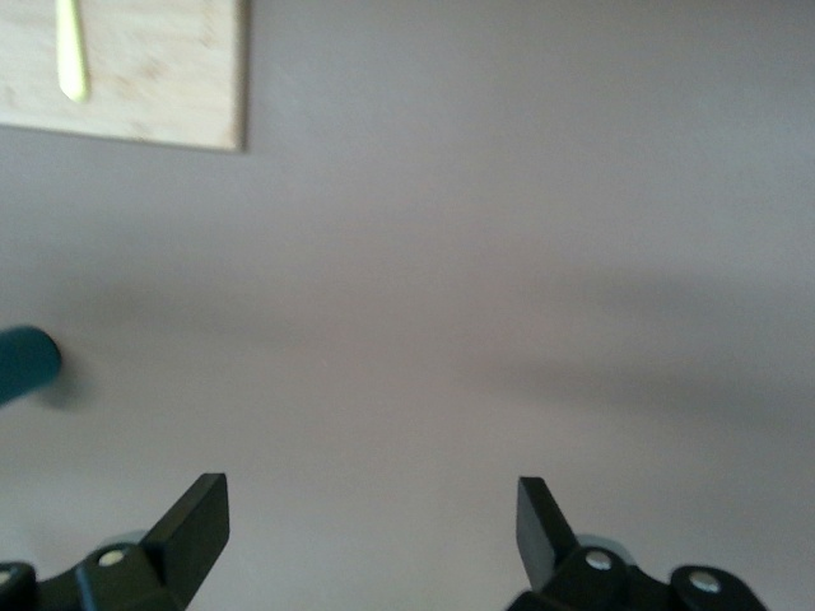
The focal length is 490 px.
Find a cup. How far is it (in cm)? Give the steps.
Position in the image: (26, 362)
Edge pixels: (31, 326), (31, 391)
Size in pixels = 391 − 326 = 65 px
True size ≈ 7.3 cm
Distance from the camera = focal length × true size / size in pixels = 490 × 7.3 / 65 = 55.0 cm
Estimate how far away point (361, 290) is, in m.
0.489
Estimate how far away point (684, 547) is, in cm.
50.4
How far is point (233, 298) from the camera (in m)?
0.513
